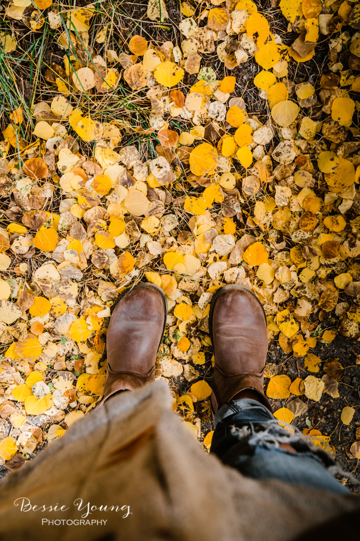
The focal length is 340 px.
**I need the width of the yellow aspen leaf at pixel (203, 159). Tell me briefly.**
About 5.0 centimeters.

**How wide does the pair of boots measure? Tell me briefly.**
About 29.2 centimeters.

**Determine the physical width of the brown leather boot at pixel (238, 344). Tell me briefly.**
roughly 9.9 centimeters

